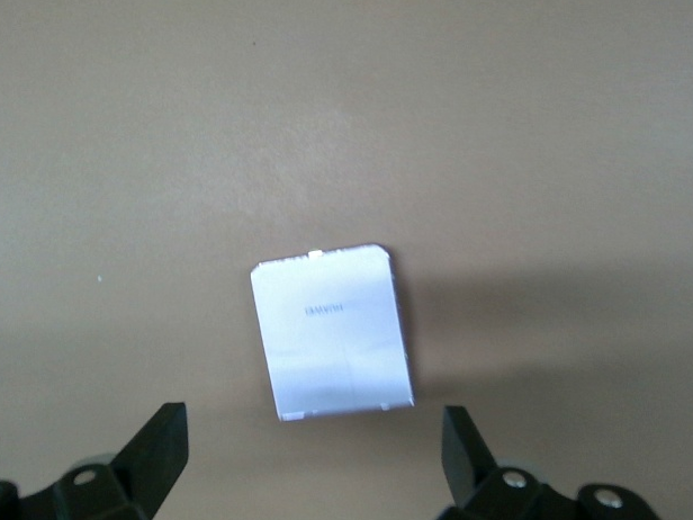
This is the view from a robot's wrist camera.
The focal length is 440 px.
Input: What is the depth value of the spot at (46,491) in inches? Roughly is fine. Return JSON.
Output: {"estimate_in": 4}
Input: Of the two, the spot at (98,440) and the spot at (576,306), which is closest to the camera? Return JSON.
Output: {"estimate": "spot at (576,306)"}
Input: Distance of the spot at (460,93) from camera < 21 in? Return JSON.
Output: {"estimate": true}
